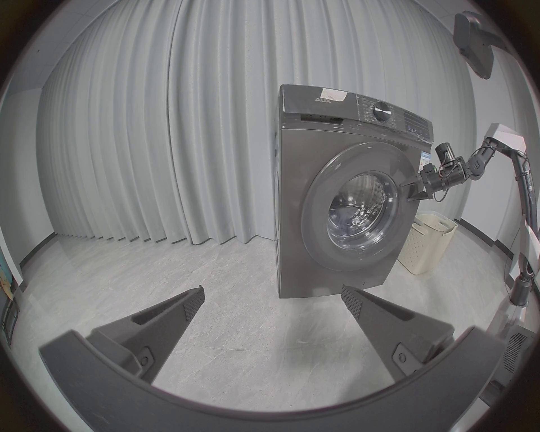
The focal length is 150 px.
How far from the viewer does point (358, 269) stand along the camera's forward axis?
0.556 m

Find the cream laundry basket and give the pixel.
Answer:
(425, 239)

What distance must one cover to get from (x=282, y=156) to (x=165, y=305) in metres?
0.386

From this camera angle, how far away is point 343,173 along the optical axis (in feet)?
1.290

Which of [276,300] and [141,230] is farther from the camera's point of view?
[141,230]

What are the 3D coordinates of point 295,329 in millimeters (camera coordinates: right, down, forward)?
(108, 482, 512)

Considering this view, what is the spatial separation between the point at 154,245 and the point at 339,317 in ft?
4.636

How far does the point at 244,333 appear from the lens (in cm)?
50.2

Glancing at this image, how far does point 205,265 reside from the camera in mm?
872

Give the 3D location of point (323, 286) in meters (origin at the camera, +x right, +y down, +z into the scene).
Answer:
(0.246, 0.327, 0.608)

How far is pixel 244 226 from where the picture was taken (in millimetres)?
1038

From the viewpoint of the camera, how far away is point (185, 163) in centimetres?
82.7

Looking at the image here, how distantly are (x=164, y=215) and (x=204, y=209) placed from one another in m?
0.325

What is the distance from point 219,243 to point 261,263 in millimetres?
393

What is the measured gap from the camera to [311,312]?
0.581m

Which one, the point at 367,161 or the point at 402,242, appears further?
the point at 402,242

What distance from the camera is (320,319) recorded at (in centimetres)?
54.5

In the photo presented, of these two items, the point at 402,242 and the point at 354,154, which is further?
the point at 402,242
